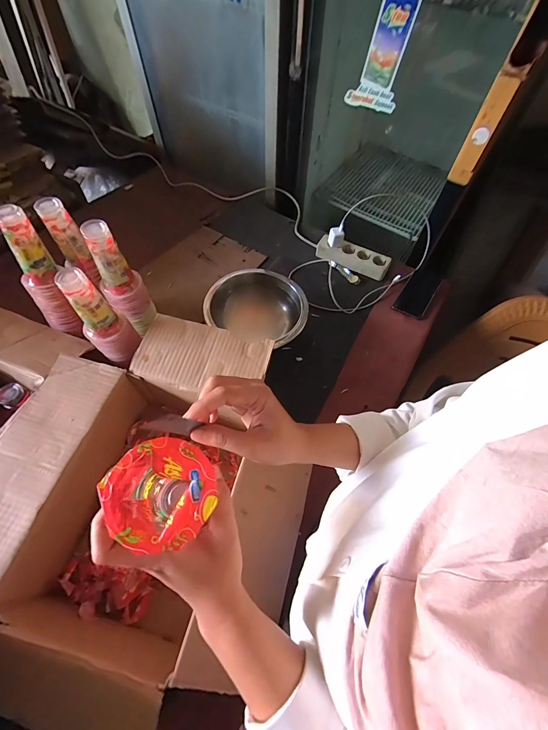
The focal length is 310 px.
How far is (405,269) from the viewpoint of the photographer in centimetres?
84.6

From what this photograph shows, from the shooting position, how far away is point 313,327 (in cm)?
74.4

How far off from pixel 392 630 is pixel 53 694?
0.424 meters

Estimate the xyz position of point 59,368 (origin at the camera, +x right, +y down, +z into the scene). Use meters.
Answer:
(-0.358, 0.006, 0.518)

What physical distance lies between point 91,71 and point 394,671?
2316 millimetres

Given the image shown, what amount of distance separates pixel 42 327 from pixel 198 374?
36.0 centimetres

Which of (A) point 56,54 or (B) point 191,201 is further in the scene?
(A) point 56,54

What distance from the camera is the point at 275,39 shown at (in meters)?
0.705

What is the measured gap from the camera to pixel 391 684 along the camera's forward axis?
0.170 m

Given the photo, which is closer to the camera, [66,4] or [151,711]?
[151,711]

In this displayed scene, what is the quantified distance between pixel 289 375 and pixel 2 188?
3.076 ft

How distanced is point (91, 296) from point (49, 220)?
6.12 inches

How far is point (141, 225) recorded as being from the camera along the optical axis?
1.045 meters

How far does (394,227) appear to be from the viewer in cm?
103.9

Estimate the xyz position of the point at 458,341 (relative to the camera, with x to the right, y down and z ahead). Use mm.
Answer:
(540, -68, 911)

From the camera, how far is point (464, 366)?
918 millimetres

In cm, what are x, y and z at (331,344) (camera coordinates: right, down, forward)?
(13.4, -4.8, 72.3)

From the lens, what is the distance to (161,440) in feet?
0.748

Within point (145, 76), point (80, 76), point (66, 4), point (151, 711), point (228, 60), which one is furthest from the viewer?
point (80, 76)

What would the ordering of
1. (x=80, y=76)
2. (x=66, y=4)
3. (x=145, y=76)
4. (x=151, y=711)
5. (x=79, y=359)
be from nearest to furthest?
(x=151, y=711), (x=79, y=359), (x=145, y=76), (x=66, y=4), (x=80, y=76)

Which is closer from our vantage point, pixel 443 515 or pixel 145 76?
pixel 443 515

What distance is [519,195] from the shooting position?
1.115 meters

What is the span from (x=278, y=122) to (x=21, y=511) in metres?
1.012
